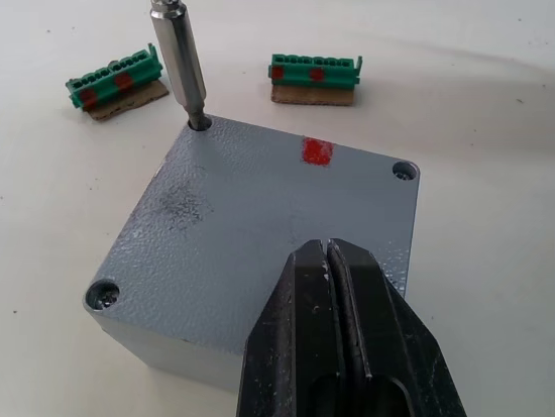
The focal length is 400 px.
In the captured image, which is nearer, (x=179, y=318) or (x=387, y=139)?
(x=179, y=318)

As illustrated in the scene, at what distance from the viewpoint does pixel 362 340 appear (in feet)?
0.202

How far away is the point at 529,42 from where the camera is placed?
258mm

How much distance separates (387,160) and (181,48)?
0.068m

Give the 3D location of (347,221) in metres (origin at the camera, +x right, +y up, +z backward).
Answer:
(0.019, -0.004, -0.109)

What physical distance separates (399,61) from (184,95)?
0.173m

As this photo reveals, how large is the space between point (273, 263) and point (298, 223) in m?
0.014

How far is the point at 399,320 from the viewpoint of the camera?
0.216ft

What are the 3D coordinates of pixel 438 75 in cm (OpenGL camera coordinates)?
(9.7, 8.0, -23.6)

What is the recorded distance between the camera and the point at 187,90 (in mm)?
113

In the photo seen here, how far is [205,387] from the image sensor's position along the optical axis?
0.448 ft

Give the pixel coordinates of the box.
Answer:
(157,348)

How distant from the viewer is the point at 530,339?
15.2 centimetres

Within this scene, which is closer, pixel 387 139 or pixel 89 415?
pixel 89 415

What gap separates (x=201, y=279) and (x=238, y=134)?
1.93 inches

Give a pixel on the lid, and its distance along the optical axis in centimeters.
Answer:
[267,222], 11.0 centimeters

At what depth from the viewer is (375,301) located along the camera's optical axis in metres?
0.068

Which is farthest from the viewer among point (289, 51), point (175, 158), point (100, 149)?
point (289, 51)

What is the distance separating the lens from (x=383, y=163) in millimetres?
123
